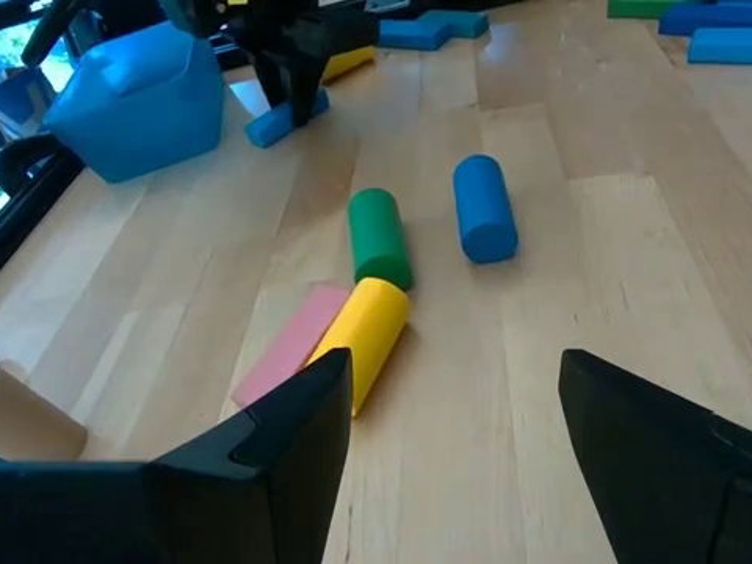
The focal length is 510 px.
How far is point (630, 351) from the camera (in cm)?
22.1
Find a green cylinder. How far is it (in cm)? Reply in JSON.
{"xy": [381, 259], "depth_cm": 25.7}
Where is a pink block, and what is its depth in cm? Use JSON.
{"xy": [284, 359], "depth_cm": 24.5}
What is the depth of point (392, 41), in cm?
49.8
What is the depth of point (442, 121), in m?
0.39
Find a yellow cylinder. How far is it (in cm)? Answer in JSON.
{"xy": [367, 326], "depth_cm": 23.2}
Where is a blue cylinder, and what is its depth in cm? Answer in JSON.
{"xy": [489, 235], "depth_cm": 25.9}
